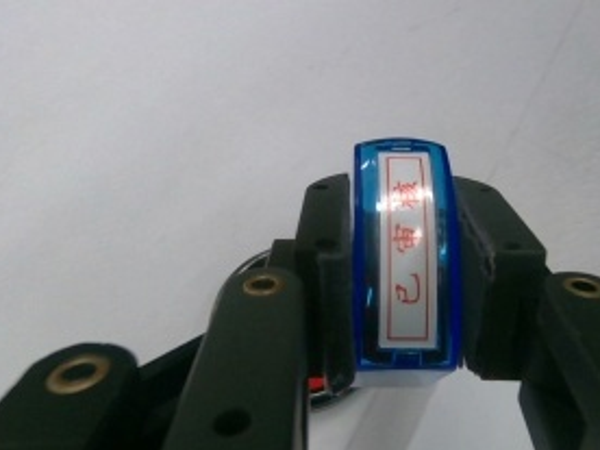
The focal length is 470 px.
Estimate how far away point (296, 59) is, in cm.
27.1
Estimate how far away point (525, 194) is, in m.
0.242
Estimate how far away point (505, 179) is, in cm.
24.6
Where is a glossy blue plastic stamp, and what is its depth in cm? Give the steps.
Position in the image: (405, 220)
Opposite edges: (406, 140), (406, 383)
Span in pixels = 383 - 140 = 243 px
True span ≈ 5.5 cm
Distance = focal length * true span / span in pixels = 470 * 5.5 / 243 = 10.6 cm
